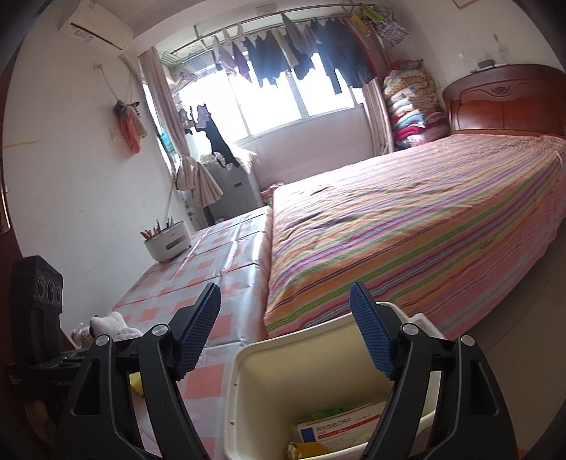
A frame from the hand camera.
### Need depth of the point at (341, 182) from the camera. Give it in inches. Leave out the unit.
40.7

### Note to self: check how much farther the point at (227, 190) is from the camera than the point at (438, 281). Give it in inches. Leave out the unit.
74.5

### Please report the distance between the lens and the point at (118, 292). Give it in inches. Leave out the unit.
30.8

